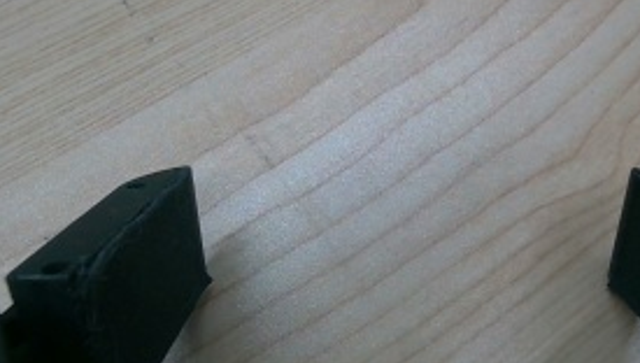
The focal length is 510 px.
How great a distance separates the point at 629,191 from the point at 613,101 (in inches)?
1.61

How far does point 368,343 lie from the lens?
95 millimetres

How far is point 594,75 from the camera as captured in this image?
118 millimetres

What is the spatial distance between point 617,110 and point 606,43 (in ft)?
0.067

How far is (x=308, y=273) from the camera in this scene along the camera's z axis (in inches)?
4.03

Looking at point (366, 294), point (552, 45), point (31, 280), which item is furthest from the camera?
point (552, 45)

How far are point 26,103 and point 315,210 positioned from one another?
7.4cm

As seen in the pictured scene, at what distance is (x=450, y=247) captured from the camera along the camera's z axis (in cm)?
10.2

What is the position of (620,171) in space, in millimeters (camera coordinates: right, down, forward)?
(67, -2, 106)

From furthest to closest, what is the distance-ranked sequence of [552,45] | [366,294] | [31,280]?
[552,45]
[366,294]
[31,280]

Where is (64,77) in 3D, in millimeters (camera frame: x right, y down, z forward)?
(-61, -24, 130)

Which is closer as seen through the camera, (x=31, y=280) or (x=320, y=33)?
(x=31, y=280)

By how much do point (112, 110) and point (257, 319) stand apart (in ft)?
0.202

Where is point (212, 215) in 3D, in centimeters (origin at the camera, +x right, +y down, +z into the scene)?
(-2.2, 0.7, 11.0)

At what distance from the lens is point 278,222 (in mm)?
108

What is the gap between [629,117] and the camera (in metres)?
0.112

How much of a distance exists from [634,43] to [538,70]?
27 mm

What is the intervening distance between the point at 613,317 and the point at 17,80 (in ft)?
0.471

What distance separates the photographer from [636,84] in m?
0.116

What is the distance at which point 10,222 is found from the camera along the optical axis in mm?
113

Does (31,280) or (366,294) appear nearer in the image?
(31,280)

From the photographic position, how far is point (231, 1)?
137 mm
